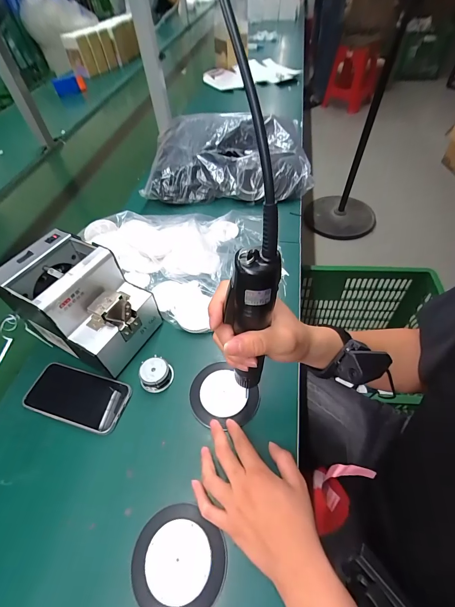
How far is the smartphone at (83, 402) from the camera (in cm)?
43.7
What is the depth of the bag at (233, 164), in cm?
78.2
